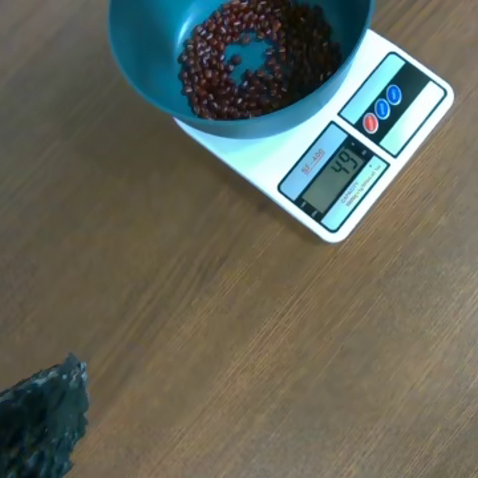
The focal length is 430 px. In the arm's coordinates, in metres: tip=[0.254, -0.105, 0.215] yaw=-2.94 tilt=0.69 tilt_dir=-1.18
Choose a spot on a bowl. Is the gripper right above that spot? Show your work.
Bowl: pixel (140, 67)
Going straight down, the gripper lands at: (336, 355)
Offset right in the image ≈ -0.124 m
Offset up in the image ≈ 0.187 m
Image right, in the arm's axes = (cos(yaw), sin(yaw)) = (cos(-2.94), sin(-2.94)) = (-0.980, -0.200)
Image up, in the arm's axes = (-sin(yaw), cos(yaw)) = (0.200, -0.980)
Move = offset right × image right + offset up × image up = -0.124 × (-0.980, -0.200) + 0.187 × (0.200, -0.980) = (0.159, -0.158) m
Target = tip + move = (0.254, -0.105) + (0.159, -0.158) = (0.413, -0.263) m
Distance to move = √(0.159² + (-0.158)²) = 0.224 m
Lined up (within 0.02 m)? 0.224 ≥ 0.02, so no
